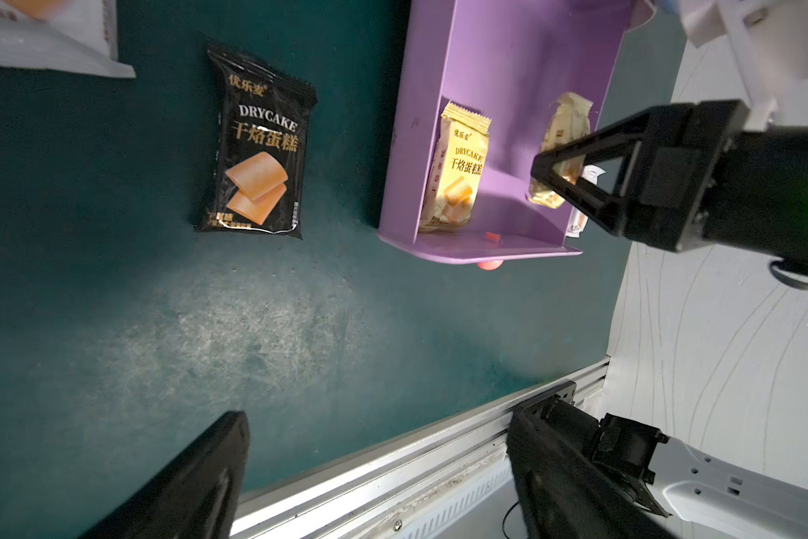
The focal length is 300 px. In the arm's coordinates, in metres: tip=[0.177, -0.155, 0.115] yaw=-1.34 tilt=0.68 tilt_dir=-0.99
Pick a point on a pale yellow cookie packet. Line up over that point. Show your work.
Pale yellow cookie packet: at (565, 131)
Where the gripper would land: (270, 318)
Offset right in the image ≈ 0.196 m
Offset up in the image ≈ 0.104 m
Image right, in the arm's axes = (cos(yaw), sin(yaw)) = (cos(-1.34), sin(-1.34)) = (0.229, -0.973)
Image up, in the arm's axes = (-sin(yaw), cos(yaw)) = (0.973, 0.229)
Move = offset right × image right + offset up × image up = 0.196 × (0.229, -0.973) + 0.104 × (0.973, 0.229) = (0.146, -0.167) m
Goal = tip + move = (0.177, -0.155) + (0.146, -0.167) = (0.323, -0.322) m
Distance to move = √(0.146² + (-0.167)²) = 0.222 m
Lined up before moving (within 0.02 m)? 0.222 ≥ 0.02, so no
